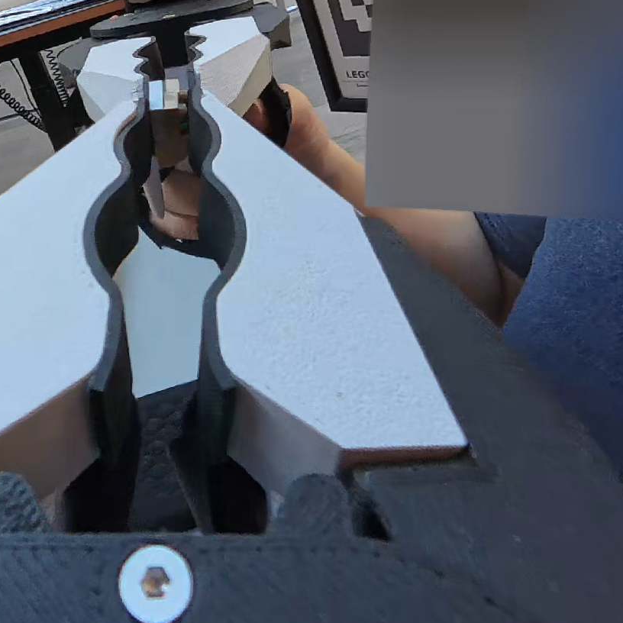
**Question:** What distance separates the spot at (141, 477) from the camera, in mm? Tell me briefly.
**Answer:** In camera coordinates, the spot at (141, 477) has a depth of 517 millimetres.

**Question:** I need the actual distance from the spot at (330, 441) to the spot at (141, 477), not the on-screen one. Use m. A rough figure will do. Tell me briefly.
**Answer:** From the spot at (330, 441) to the spot at (141, 477) it is 0.48 metres.

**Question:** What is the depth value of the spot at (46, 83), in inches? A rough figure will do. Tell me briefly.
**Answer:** The spot at (46, 83) has a depth from the camera of 66 inches.

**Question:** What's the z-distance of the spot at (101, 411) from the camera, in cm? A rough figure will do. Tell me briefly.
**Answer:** The camera sees the spot at (101, 411) at a depth of 7 centimetres.

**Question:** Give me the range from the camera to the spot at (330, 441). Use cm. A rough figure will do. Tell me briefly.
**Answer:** The camera sees the spot at (330, 441) at a depth of 7 centimetres.

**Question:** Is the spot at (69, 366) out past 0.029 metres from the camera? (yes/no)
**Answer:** Yes

